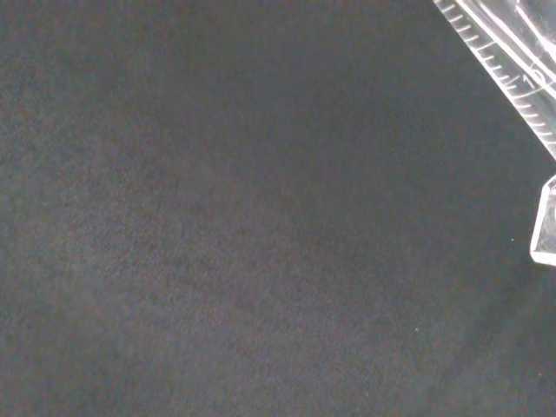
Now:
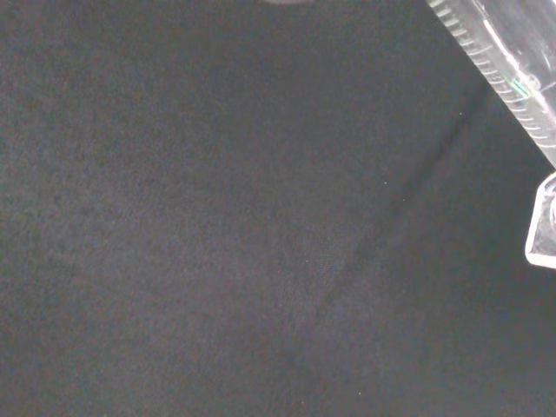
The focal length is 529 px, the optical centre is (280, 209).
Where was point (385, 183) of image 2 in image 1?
[511, 241]
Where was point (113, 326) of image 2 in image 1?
[200, 389]
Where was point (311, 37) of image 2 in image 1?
[418, 79]
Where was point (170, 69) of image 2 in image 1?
[268, 116]
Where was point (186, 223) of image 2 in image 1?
[279, 278]
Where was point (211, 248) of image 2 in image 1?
[306, 308]
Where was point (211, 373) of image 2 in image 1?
out of view
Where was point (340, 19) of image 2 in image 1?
[451, 58]
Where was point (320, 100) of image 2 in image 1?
[429, 145]
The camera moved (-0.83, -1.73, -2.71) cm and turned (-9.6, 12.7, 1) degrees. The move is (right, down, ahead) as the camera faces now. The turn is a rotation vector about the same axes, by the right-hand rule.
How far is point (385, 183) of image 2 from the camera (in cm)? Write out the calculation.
Match in image 1: (511, 241)
Lens distortion: small
Corrected for the turn = (511, 241) rotated by (9.6, -12.7, -1) degrees = (382, 150)
Disparity in y = 150 - 183 = -33 px
Pixels from centre = 150 - 209 = -59 px
Depth = (focal length · move down - pixels from centre · move ahead) / disparity = (529 · (-1.73) - (-59) · (-2.71)) / (-33) = (-915.17 - 159.89) / (-33) = -1075.06 / (-33) = 32.6 cm
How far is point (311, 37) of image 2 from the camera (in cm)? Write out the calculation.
Match in image 1: (418, 79)
Lens distortion: small
Corrected for the turn = (418, 79) rotated by (9.6, -12.7, -1) degrees = (299, -16)
Disparity in y = -16 - 37 = -53 px
Pixels from centre = -16 - 209 = -225 px
Depth = (focal length · move down - pixels from centre · move ahead) / disparity = (529 · (-1.73) - (-225) · (-2.71)) / (-53) = (-915.17 - 609.75) / (-53) = -1524.92 / (-53) = 28.8 cm
